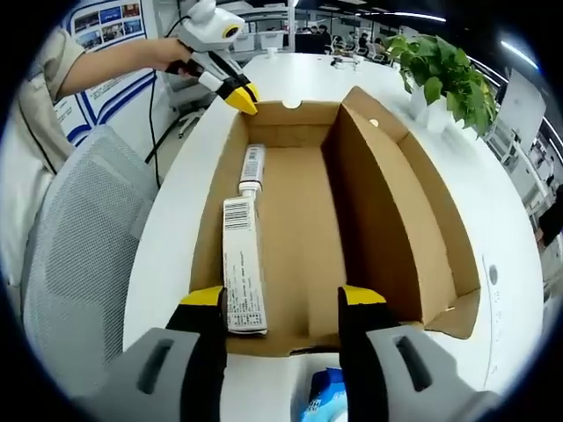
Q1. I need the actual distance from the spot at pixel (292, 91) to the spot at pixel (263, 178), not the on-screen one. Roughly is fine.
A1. Roughly 38 cm.

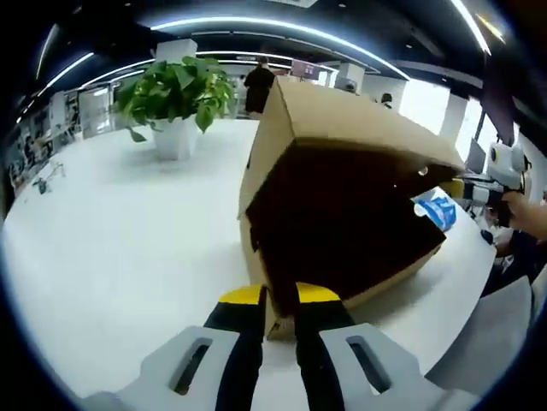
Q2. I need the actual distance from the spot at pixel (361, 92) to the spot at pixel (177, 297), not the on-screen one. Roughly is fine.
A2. Roughly 725 cm.

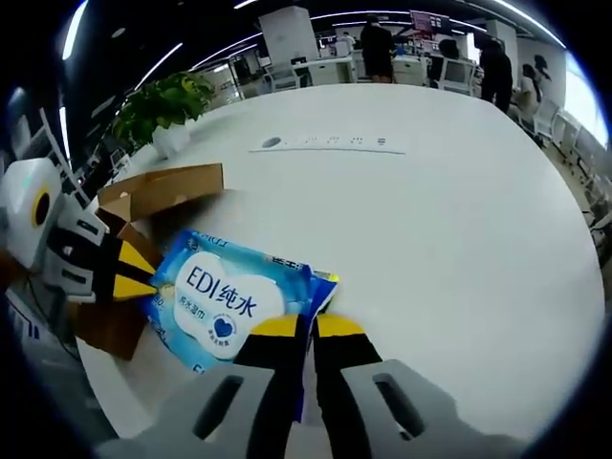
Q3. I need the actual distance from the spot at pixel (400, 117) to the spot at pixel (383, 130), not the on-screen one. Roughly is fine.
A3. Roughly 9 cm.

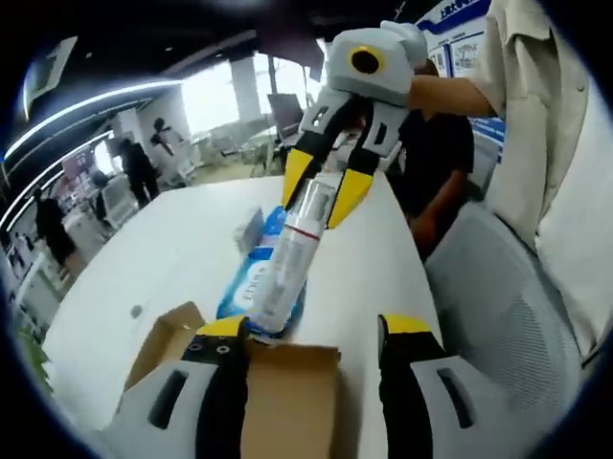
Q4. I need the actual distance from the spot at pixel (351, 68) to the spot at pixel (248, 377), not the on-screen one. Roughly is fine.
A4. Roughly 37 cm.

